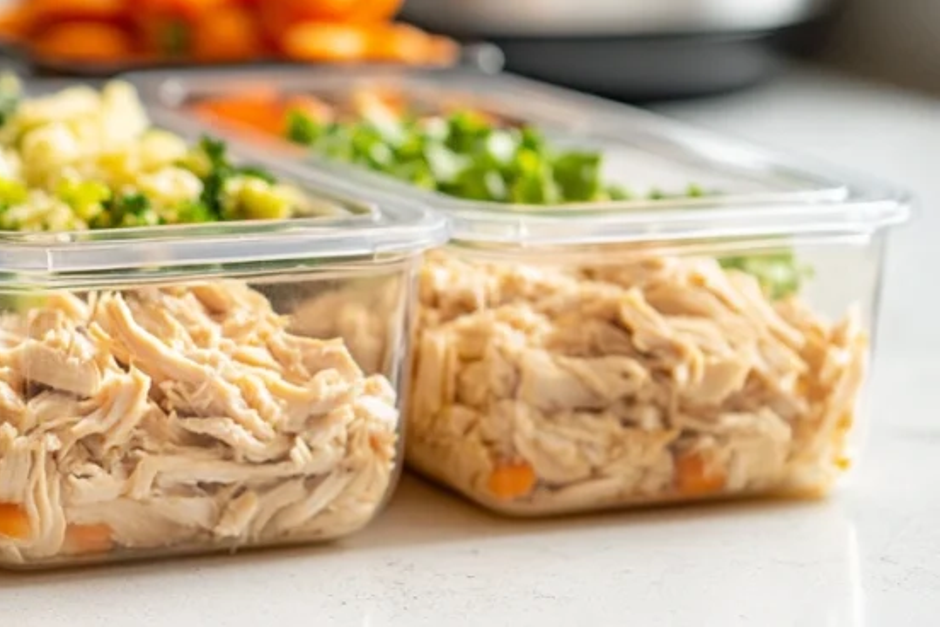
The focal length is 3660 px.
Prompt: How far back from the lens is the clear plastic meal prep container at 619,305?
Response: Approximately 84.3 cm.

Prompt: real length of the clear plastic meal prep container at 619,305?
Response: Approximately 18.3 cm.

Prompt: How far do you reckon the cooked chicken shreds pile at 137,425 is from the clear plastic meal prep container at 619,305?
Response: Approximately 12.3 cm.

